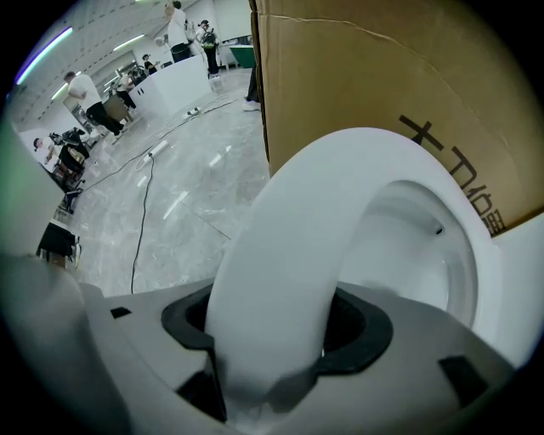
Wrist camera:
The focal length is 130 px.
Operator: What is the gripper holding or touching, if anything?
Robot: The gripper has its jaws around a smooth, white, curved ring that looks like a toilet seat.
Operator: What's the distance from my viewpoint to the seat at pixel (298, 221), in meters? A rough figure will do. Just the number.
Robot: 0.07
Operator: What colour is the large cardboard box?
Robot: The cardboard box is brown.
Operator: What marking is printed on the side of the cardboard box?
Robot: Dark Chinese characters
